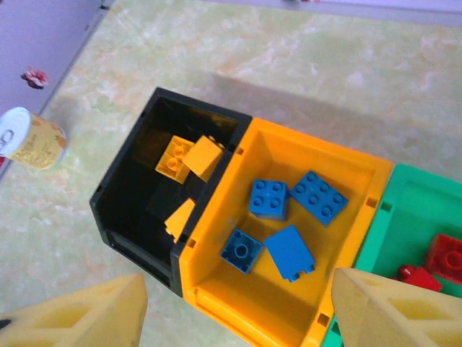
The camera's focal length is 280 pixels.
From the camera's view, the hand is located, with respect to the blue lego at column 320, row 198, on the left.
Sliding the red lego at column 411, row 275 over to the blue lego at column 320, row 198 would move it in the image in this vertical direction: up.
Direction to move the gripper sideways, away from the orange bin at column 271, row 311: left.
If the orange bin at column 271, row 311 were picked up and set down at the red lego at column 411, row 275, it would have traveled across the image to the right.
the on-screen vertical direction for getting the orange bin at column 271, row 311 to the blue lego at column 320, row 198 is up
